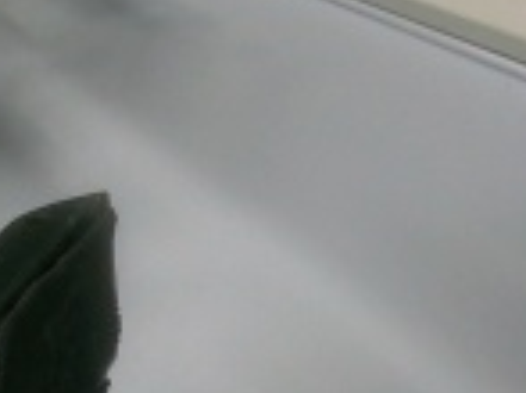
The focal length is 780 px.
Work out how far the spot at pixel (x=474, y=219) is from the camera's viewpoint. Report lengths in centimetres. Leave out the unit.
20

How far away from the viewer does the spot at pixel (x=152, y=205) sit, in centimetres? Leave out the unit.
24

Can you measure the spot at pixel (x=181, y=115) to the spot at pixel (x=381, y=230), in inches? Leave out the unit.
4

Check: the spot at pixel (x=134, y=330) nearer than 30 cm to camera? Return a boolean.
True

